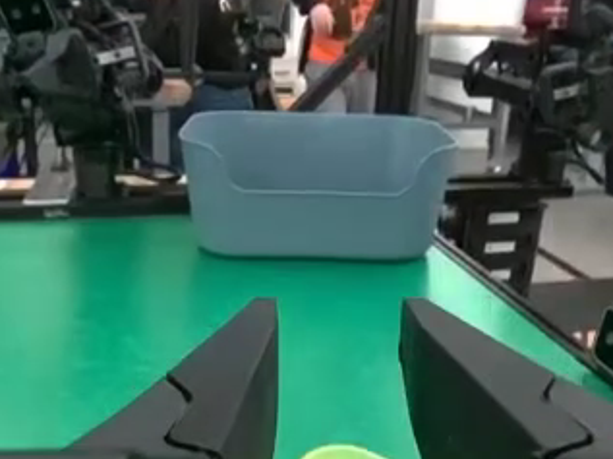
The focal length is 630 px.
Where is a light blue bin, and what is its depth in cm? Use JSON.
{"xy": [358, 161], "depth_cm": 74.4}
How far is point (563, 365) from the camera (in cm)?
45.2
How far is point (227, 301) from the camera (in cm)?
53.3
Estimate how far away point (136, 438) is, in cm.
6.0
